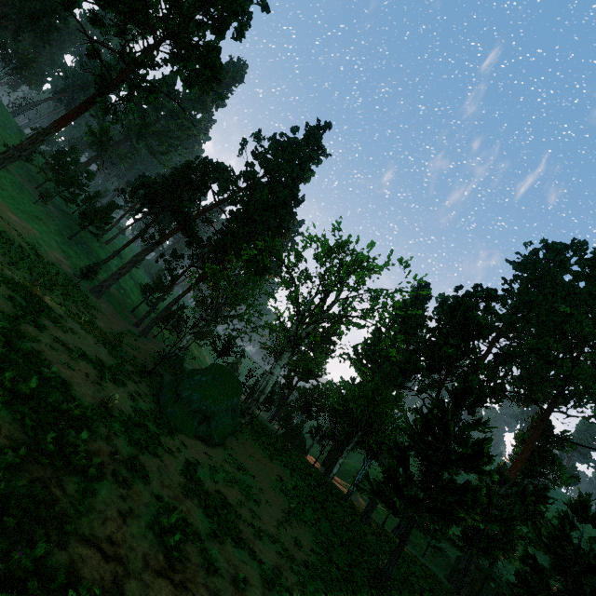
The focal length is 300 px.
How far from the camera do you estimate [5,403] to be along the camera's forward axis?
833cm

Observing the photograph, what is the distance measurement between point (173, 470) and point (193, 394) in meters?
8.81

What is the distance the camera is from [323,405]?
4334 centimetres

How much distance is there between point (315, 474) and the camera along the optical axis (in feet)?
85.5

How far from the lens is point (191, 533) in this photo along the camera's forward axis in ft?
34.3

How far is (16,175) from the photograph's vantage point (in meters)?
43.9

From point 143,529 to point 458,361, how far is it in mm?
28724

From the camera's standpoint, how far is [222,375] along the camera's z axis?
83.4 feet

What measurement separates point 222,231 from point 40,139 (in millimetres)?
24142

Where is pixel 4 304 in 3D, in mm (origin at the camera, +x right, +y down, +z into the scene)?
(-13711, 326, 13906)

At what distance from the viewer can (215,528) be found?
1205 centimetres

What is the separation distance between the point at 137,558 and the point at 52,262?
33706mm

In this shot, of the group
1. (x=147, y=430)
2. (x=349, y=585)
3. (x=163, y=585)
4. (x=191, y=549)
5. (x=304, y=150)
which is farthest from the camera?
(x=304, y=150)

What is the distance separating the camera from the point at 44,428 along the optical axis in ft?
28.2

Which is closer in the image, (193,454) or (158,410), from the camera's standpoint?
(193,454)

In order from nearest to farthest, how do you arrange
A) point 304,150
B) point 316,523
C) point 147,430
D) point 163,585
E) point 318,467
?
point 163,585 → point 147,430 → point 316,523 → point 318,467 → point 304,150

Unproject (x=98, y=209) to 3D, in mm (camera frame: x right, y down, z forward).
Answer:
(-29473, -13122, 43969)

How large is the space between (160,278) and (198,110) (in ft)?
178

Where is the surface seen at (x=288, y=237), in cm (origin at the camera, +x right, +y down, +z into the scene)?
(-152, -933, 4631)

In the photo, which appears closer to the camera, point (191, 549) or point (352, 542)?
point (191, 549)

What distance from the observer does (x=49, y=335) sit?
49.2 feet

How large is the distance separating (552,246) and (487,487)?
45131 mm

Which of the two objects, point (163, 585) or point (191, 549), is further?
point (191, 549)
